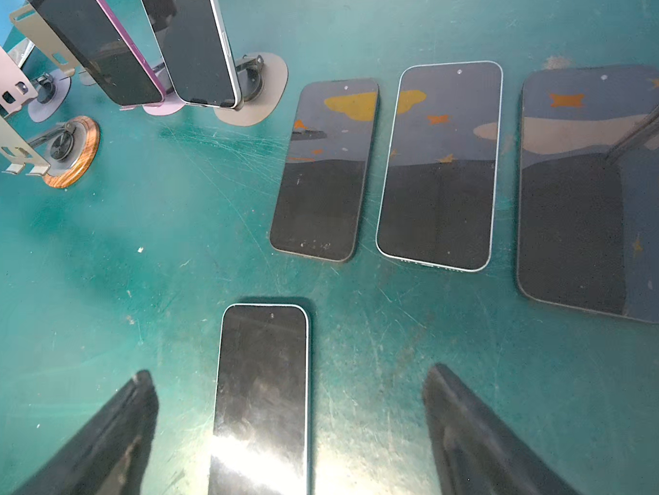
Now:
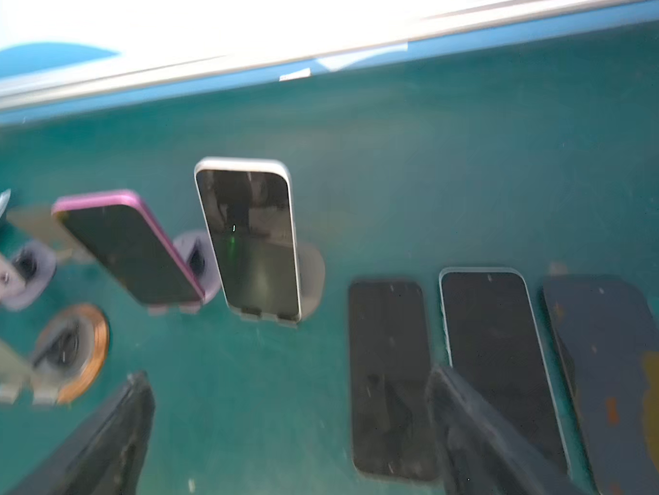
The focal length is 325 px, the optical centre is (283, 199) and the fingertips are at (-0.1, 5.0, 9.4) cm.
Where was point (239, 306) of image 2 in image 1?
[189, 100]
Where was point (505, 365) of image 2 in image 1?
[448, 157]
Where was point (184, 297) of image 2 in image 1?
[148, 97]
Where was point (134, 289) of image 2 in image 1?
[107, 89]
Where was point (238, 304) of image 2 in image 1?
[187, 98]
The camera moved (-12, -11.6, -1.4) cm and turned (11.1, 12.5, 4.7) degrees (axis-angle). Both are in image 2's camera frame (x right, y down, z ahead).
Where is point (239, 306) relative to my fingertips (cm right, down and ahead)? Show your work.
In image 1: (189, 100)
Lens distortion: small, but non-square pixels can throw off triangulation
Estimated depth ≈ 29.9 cm
Right of the camera ≈ -4.1 cm
Down from the camera ≈ 9.3 cm
From the fingertips = (right, down, depth) - fingertips = (-4.1, 9.3, 29.9) - (-0.1, 5.0, 9.4) = (-4.0, 4.3, 20.5) cm
Between the fingers? no
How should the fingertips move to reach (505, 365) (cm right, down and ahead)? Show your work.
In image 1: (448, 157)
Lens distortion: small, but non-square pixels can throw off triangulation
Estimated depth ≈ 27.1 cm
Right of the camera ≈ 18.5 cm
Down from the camera ≈ 13.0 cm
From the fingertips = (right, down, depth) - fingertips = (18.5, 13.0, 27.1) - (-0.1, 5.0, 9.4) = (18.6, 8.0, 17.7) cm
Between the fingers? no
